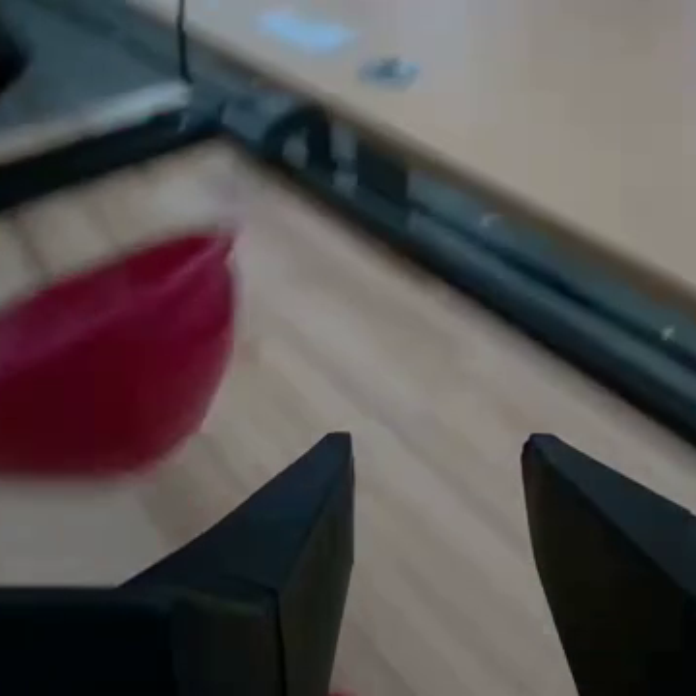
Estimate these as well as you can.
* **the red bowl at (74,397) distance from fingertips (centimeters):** 9.0
